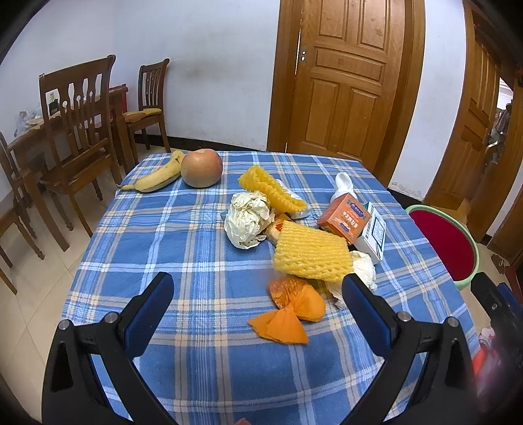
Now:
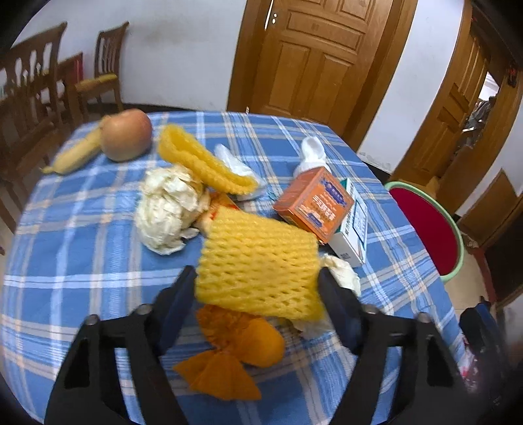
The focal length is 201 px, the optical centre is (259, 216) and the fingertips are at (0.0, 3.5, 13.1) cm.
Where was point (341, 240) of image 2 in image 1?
[363, 242]
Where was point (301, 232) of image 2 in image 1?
[336, 237]
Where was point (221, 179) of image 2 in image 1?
[285, 201]
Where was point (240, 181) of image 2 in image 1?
[296, 203]
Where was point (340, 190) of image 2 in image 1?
[361, 208]
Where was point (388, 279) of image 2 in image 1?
[403, 275]
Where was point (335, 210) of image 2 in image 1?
[357, 221]
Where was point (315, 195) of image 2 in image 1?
[344, 212]
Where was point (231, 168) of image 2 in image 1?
[290, 195]
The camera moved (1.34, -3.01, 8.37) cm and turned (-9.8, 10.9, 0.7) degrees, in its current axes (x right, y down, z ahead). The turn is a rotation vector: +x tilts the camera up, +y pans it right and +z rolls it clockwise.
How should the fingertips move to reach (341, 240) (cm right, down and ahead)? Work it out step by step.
In image 1: (363, 242)
Lens distortion: significant, but it mostly cancels in the depth
Corrected for the turn = (363, 242) rotated by (9.8, -10.9, -0.7) degrees = (318, 206)
Disparity in y = 206 - 240 = -34 px
Pixels from centre = 206 - 216 = -10 px
Depth = (focal length * move down - pixels from centre * move ahead) / disparity = (201 * (-3.01) - (-10) * 8.37) / (-34) = (-605.01 - (-83.7)) / (-34) = -521.31 / (-34) = 15.3 cm
Right of the camera ~ 6.7 cm
Down from the camera ~ 1.9 cm
From the fingertips = (right, down, depth) - fingertips = (6.7, 1.9, 15.3) - (0.0, 3.5, 13.1) = (6.7, -1.6, 2.2) cm
Is that point where the fingertips would close? no
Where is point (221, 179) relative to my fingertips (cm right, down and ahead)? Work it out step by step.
In image 1: (285, 201)
Lens distortion: small
Corrected for the turn = (285, 201) rotated by (9.8, -10.9, -0.7) degrees = (246, 166)
Disparity in x = 246 - 221 = 25 px
Pixels from centre = 246 - 259 = -13 px
Depth = (focal length * move right - pixels from centre * move ahead) / disparity = (201 * 1.34 - (-13) * 8.37) / 25 = (269.34 - (-108.81)) / 25 = 378.15 / 25 = 15.1 cm
Right of the camera = (x - centre x) * depth / focal length = (221 - 259) * 15.1 / 201 = -2.9 cm
Down from the camera = (y - centre y) * depth / focal length = (179 - 216) * 15.1 / 201 = -2.8 cm
From the fingertips = (right, down, depth) - fingertips = (-2.9, -2.8, 15.1) - (0.0, 3.5, 13.1) = (-2.9, -6.3, 2.0) cm
Is that point where the fingertips would close? no
